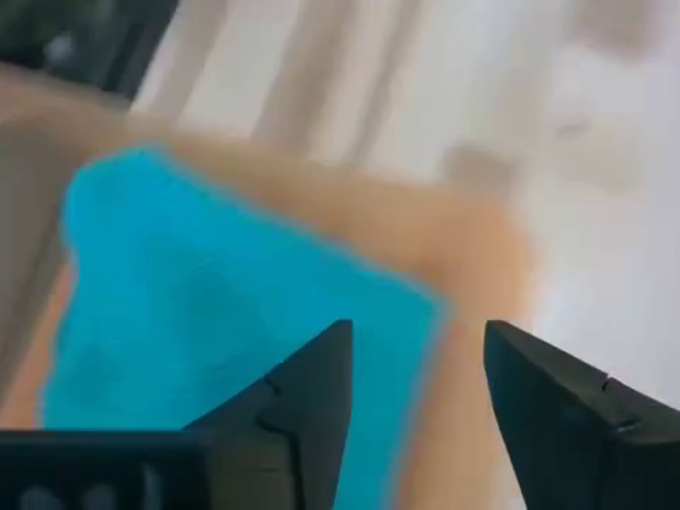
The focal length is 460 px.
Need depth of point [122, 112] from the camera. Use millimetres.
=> 212 millimetres
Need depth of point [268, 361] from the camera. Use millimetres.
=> 178 millimetres
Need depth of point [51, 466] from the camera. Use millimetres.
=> 37 millimetres
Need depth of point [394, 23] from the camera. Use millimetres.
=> 225 millimetres
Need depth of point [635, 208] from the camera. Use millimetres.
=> 212 millimetres
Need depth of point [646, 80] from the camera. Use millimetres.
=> 225 millimetres
